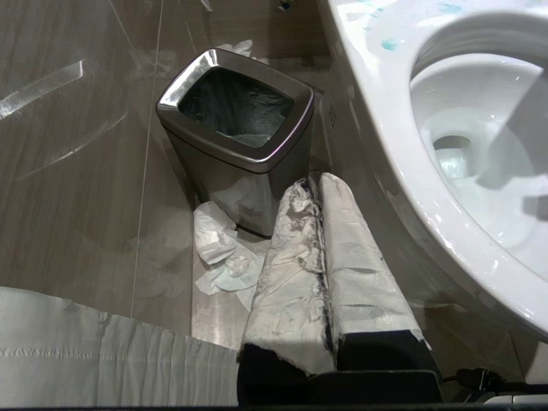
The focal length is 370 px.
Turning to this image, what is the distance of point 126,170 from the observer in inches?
20.90

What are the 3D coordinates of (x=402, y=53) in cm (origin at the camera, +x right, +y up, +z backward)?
(16.5, 19.4, -47.7)

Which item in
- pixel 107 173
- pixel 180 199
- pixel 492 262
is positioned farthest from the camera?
pixel 180 199

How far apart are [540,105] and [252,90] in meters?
0.460

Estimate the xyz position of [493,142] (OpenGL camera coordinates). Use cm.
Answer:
(36.2, 10.3, -60.8)

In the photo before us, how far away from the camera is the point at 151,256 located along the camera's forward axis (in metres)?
0.600

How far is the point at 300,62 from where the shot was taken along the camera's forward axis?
111.0 centimetres

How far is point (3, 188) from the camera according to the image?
0.295 m

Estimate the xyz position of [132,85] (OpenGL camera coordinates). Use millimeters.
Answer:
(-219, 187, -586)

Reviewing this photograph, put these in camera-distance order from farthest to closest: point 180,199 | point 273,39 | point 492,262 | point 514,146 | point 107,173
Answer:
point 273,39
point 180,199
point 514,146
point 107,173
point 492,262

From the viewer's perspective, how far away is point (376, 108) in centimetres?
44.0

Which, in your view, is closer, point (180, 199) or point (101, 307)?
point (101, 307)

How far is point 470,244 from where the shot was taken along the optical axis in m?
0.359

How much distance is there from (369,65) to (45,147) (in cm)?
37.4

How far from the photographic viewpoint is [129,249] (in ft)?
1.702

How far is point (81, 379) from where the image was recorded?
18.8 cm

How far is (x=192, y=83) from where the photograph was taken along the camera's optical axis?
2.164ft

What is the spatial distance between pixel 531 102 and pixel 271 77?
0.411 meters

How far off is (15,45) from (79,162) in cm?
12.5

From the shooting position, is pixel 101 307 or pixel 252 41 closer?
pixel 101 307

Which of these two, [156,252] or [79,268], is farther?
[156,252]

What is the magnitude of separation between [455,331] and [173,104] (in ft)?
2.198

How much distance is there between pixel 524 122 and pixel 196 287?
0.674 m
